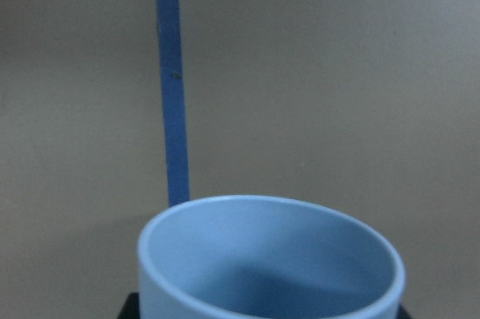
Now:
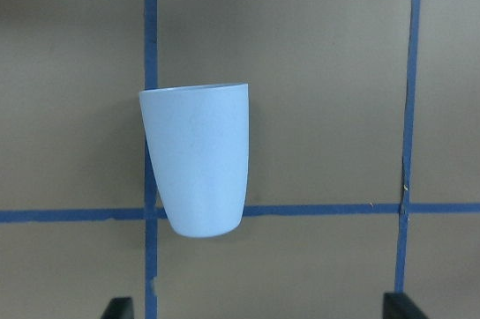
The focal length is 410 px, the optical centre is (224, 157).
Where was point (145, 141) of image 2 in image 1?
hidden
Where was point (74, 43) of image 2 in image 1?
[40, 92]
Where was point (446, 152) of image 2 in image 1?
out of view
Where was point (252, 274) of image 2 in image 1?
out of view
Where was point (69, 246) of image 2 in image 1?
out of view
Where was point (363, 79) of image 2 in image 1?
out of view
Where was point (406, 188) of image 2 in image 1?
out of view
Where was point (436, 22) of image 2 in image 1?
out of view
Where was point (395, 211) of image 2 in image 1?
out of view
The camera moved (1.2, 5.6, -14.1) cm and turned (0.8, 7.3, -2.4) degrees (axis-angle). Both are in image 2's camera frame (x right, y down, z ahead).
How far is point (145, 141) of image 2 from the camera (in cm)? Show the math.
Same point in image 1: hidden, so can't triangulate
Depth ~ 33.0 cm
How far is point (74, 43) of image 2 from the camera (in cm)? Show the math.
Same point in image 1: (40, 92)
Lens distortion: small
Corrected for the turn = (40, 92) rotated by (-0.8, -7.3, 2.4) degrees = (-23, 84)
Shift in x = -23 - 74 = -97 px
Pixels from centre = -23 - 224 = -247 px
Depth = (focal length * move right - pixels from centre * move ahead) / shift = (410 * 1.2 - (-247) * (-14.1)) / (-97) = (492 - 3482.7) / (-97) = -2990.7 / (-97) = 30.8 cm
